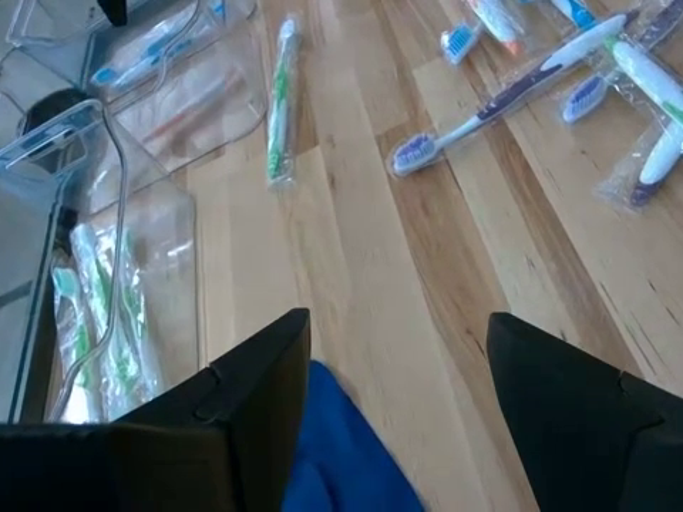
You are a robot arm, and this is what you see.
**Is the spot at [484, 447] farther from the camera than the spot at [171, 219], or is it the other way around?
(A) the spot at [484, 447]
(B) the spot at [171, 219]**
(B) the spot at [171, 219]

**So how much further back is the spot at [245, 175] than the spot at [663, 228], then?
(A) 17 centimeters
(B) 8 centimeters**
(A) 17 centimeters

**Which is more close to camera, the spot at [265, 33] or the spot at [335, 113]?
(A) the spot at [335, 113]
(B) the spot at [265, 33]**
(A) the spot at [335, 113]

